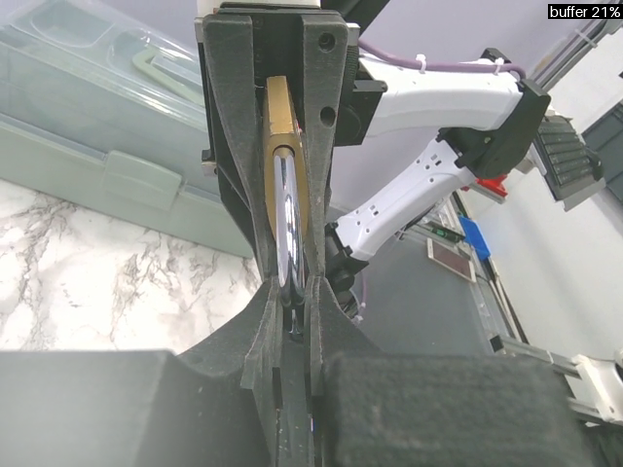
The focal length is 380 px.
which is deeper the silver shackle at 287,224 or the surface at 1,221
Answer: surface at 1,221
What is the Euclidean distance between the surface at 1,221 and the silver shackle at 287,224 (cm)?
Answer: 52.2
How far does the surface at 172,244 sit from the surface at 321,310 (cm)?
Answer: 53.4
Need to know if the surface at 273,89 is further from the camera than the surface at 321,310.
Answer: yes
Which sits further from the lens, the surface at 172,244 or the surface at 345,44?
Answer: surface at 172,244
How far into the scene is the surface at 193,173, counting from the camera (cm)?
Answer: 51.2
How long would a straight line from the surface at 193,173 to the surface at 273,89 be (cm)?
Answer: 37.8
